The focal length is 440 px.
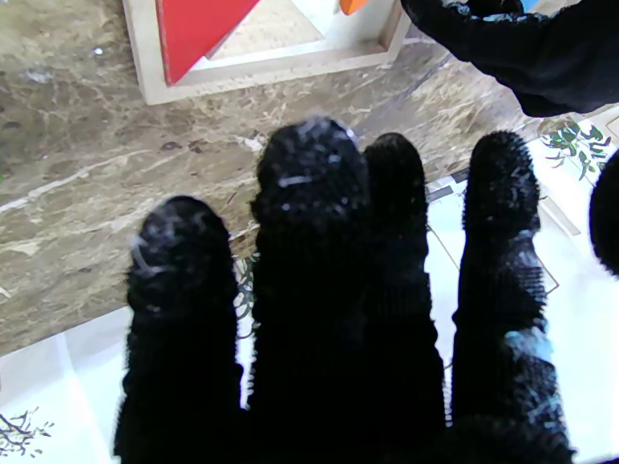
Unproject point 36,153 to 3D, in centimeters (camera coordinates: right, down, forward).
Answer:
(-14.4, -4.2, 25.4)

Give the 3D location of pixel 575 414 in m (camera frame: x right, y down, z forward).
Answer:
(0.310, 0.214, 0.477)

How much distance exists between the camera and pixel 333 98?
1.055 feet

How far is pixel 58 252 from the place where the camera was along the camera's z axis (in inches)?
13.34

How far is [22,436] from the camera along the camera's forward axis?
40.8 cm

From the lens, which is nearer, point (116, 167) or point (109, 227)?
point (116, 167)

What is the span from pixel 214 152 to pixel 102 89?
0.09 metres

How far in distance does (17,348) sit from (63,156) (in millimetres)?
265

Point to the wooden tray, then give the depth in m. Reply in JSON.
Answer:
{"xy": [135, 24], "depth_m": 0.199}

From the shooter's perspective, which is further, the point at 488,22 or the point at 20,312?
the point at 20,312

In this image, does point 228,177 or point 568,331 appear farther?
point 568,331

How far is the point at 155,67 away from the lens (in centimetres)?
22.3

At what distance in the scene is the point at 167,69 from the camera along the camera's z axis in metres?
0.22

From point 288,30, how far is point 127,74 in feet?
0.28

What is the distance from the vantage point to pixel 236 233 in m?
0.44

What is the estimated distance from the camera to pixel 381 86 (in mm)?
332

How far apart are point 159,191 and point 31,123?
0.332ft

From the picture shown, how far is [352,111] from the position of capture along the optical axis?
0.35m
